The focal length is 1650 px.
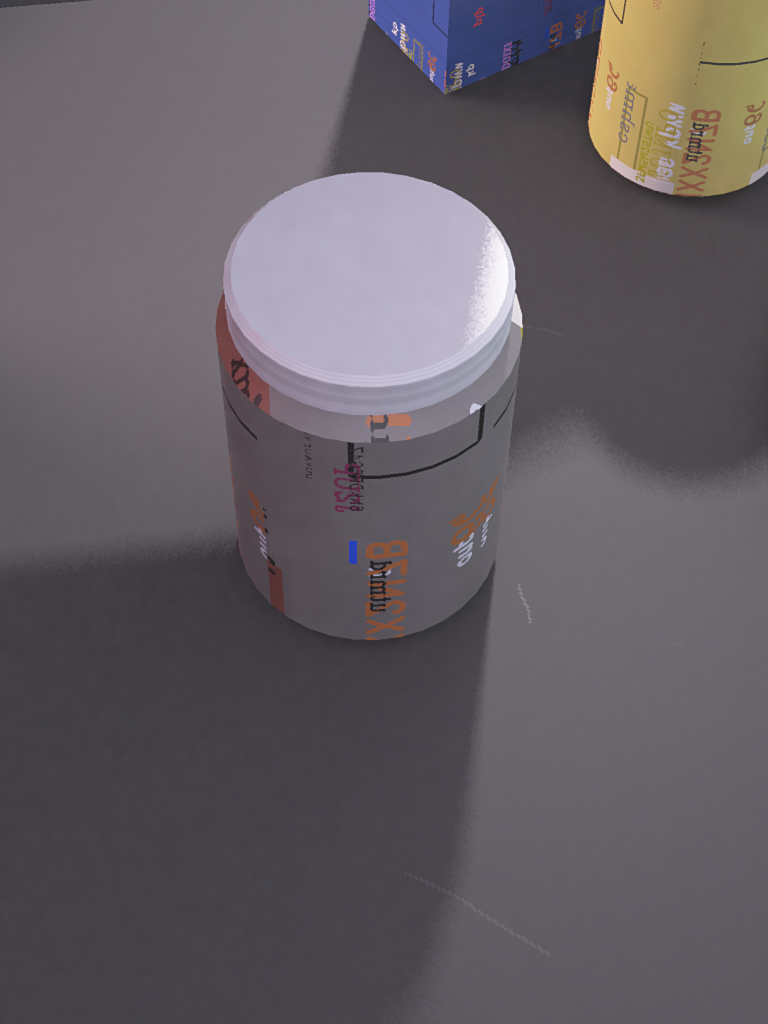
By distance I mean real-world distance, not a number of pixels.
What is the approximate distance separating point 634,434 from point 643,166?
11.3 cm

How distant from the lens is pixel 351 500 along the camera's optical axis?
435mm

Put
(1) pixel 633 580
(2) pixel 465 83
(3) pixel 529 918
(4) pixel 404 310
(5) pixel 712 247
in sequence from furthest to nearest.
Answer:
(2) pixel 465 83 > (5) pixel 712 247 > (1) pixel 633 580 > (3) pixel 529 918 > (4) pixel 404 310

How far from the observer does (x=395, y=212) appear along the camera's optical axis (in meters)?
0.433

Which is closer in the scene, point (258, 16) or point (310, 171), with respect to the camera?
point (310, 171)

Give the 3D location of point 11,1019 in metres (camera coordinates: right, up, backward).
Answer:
(-0.098, -0.133, -0.432)

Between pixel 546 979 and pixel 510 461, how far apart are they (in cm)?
17.3

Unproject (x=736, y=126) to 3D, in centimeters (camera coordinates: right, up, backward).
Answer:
(12.3, 13.5, -57.8)

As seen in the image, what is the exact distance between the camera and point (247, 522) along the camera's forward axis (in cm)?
47.8

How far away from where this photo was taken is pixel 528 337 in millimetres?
571

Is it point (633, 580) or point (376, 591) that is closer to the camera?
point (376, 591)

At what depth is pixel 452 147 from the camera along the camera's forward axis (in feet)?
2.052

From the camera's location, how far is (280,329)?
0.409m

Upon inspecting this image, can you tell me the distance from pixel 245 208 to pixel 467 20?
0.111m

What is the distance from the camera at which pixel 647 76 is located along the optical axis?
0.569 meters

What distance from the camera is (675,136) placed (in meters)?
0.582

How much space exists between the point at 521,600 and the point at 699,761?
0.073 metres

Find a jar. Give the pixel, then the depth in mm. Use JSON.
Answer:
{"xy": [368, 400], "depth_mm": 406}
